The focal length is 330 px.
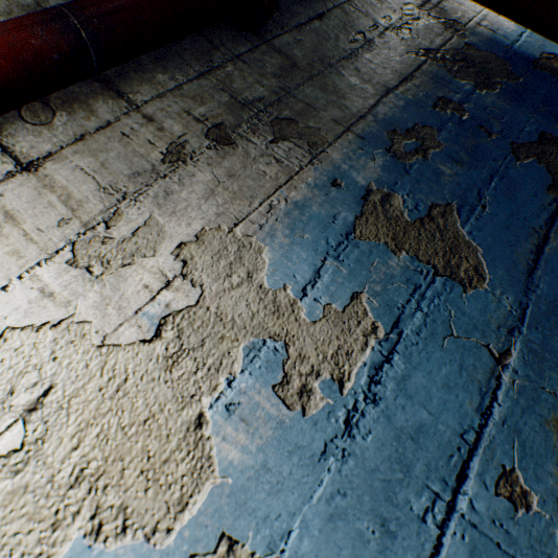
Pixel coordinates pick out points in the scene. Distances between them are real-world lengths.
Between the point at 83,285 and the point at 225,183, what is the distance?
62 cm

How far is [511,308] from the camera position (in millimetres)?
1240

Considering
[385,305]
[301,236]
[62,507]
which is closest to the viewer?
[62,507]

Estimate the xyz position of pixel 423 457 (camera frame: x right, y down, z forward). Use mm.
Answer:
(396, 490, 927)

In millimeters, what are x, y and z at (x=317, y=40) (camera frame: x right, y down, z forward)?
(211, -1345, 1911)

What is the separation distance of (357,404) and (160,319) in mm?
624

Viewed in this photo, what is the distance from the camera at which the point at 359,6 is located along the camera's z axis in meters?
2.21

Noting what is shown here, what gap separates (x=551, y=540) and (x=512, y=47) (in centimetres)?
282

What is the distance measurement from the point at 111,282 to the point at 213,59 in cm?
124

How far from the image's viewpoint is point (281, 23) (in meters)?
1.89

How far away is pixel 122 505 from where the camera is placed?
0.75 m

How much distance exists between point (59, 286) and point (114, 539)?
0.67 meters

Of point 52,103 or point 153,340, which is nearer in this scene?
point 153,340

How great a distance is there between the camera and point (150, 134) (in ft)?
4.32

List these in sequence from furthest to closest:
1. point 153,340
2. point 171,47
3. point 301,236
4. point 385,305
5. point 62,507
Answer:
point 171,47, point 301,236, point 385,305, point 153,340, point 62,507

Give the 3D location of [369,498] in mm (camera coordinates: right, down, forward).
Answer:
(228, 559, 851)

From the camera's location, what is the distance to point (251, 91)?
5.18ft

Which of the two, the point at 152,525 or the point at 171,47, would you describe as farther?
the point at 171,47

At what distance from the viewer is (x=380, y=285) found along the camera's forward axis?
1.18m

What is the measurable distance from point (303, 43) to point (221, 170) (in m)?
1.10

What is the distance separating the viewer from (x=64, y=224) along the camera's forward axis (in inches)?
41.8

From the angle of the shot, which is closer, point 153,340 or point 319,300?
point 153,340

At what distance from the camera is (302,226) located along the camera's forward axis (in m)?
1.24
